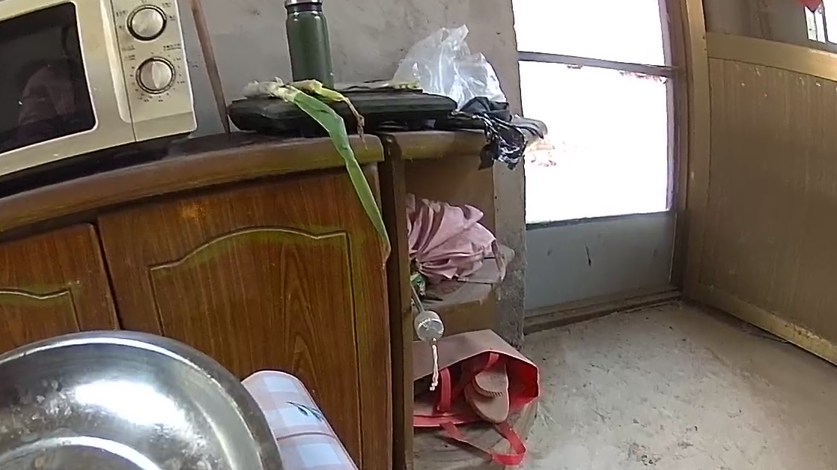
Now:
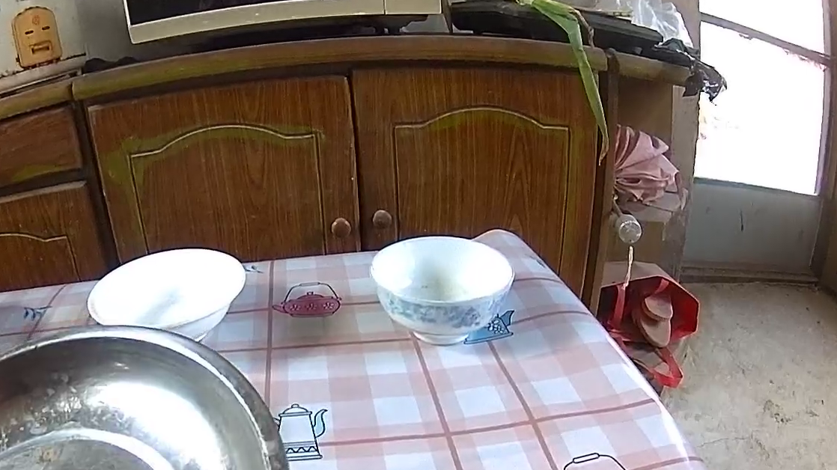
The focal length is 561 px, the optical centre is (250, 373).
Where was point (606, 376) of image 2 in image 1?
out of view
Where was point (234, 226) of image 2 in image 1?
hidden
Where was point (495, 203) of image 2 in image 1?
[272, 327]
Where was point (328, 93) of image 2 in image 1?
[76, 245]
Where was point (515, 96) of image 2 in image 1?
[279, 210]
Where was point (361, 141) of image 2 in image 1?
[117, 290]
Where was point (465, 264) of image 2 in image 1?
hidden
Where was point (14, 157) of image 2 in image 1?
out of view
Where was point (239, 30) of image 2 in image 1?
out of view
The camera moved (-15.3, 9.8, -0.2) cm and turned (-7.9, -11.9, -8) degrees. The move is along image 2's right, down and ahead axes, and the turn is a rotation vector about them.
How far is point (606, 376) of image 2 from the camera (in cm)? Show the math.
In image 1: out of view, so can't triangulate
Estimated depth ≈ 39.6 cm
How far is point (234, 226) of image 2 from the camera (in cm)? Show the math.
In image 1: hidden, so can't triangulate
Estimated depth ≈ 79.7 cm
